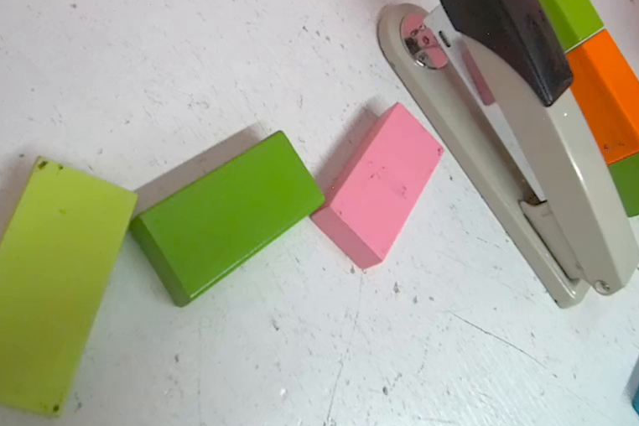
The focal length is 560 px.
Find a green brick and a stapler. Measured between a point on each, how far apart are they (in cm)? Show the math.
Green brick: at (226, 215), depth ≈ 17.7 cm
Stapler: at (521, 122), depth ≈ 22.8 cm
Offset across the image ≈ 11.6 cm
Depth offset = 22.8 − 17.7 = 5.1 cm
Straight-line distance = √(offset across the image² + depth offset²) = √(11.6² + 5.1²) = 12.7 cm
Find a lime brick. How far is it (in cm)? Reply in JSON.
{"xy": [38, 284], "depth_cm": 14.7}
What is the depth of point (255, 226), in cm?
18.0
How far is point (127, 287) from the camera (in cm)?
17.0
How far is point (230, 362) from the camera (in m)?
0.177
